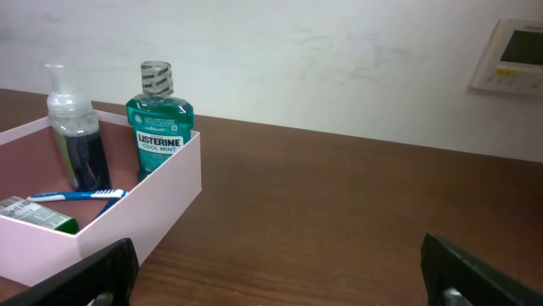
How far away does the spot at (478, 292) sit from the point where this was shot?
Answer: 6.8 cm
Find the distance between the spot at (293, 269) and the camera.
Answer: 29.1 cm
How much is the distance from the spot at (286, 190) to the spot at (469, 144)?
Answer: 46.1 cm
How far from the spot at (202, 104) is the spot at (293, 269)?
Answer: 45.0 cm
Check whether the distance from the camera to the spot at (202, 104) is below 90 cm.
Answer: Yes
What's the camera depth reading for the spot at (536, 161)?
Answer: 59.3 cm
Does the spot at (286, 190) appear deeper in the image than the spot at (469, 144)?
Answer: No
